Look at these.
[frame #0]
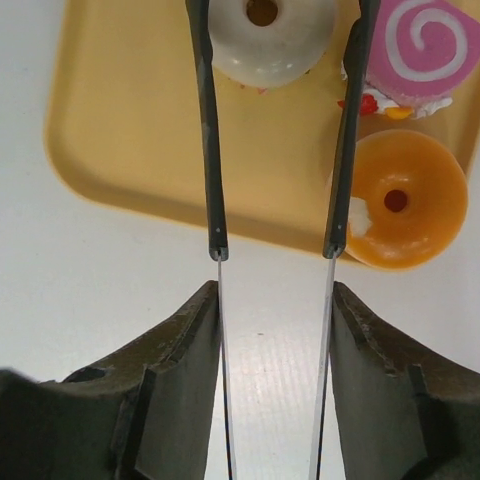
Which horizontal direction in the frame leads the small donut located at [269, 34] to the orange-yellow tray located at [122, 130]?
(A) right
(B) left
(B) left

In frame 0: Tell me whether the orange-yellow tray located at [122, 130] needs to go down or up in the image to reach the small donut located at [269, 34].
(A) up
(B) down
(A) up

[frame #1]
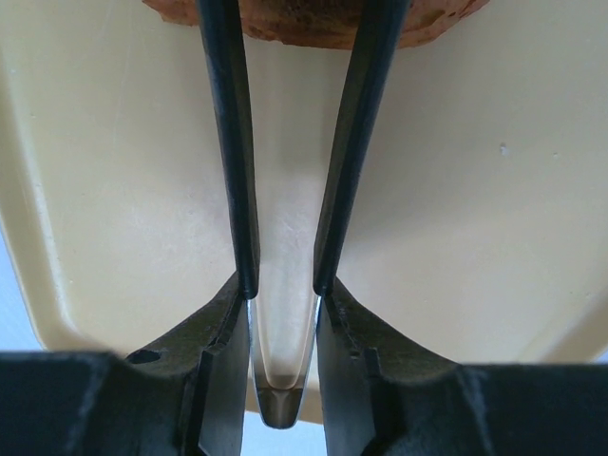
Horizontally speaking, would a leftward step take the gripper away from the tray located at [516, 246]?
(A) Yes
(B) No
(A) Yes

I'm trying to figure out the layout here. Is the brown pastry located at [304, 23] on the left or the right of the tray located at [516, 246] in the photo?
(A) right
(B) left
(B) left

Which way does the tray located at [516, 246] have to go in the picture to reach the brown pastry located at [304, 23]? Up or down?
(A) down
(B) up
(B) up

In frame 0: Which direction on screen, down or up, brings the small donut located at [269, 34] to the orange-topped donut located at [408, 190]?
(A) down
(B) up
(A) down

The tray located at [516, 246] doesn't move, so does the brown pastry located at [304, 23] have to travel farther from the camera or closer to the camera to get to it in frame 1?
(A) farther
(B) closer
(A) farther

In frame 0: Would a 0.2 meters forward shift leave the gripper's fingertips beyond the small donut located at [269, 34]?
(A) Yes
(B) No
(A) Yes

